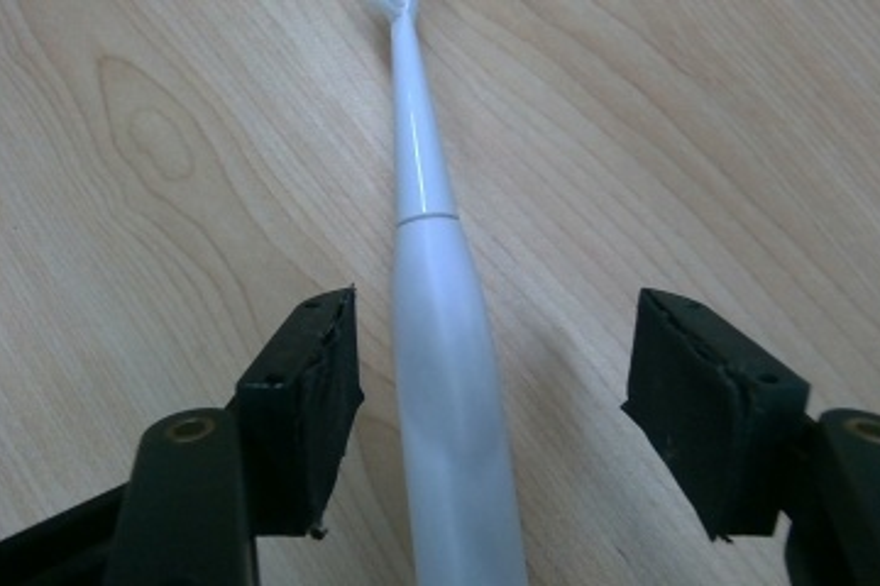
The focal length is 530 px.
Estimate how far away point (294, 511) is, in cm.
7.2
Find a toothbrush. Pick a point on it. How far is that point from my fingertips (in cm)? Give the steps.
Where the fingertips would meet: pixel (493, 333), depth ≈ 11.2 cm
Toothbrush: pixel (468, 548), depth ≈ 10.3 cm
Forward = object depth − fingertip depth = 10.3 − 11.2 = -0.9 cm
Right of the fingertips ≈ -0.6 cm
Down from the fingertips ≈ 4.1 cm
Straight-line distance = √(forward² + right² + down²) = √((-0.9)² + (-0.6)² + 4.1²) = 4.2 cm
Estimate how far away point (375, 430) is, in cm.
13.8
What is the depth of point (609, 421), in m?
0.139
